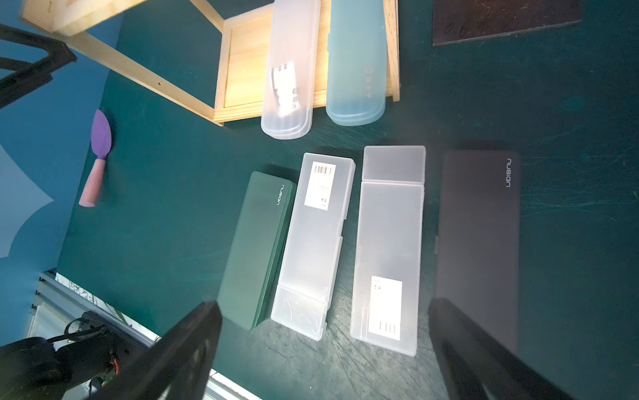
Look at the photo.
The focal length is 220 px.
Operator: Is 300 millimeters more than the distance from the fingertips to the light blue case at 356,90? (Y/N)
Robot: Y.
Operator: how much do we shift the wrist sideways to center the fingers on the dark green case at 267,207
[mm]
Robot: 76 to the left
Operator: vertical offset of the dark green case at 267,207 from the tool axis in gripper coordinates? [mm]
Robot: 74 down
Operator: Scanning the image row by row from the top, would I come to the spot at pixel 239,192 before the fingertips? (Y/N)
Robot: Y.
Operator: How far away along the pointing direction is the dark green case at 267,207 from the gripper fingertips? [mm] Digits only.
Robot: 216
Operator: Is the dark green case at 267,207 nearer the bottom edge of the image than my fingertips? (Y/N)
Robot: N.
